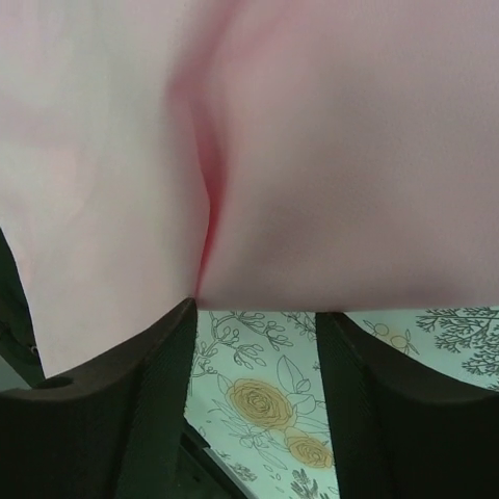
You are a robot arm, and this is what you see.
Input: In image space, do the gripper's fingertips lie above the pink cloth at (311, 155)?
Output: No.
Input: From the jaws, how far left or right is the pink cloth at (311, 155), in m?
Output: From here, 0.018 m to the right.
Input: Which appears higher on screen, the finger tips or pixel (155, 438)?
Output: In the image, the finger tips appear higher than pixel (155, 438).
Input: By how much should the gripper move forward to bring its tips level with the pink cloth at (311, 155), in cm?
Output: Roughly 2.6 cm ahead of the tips.
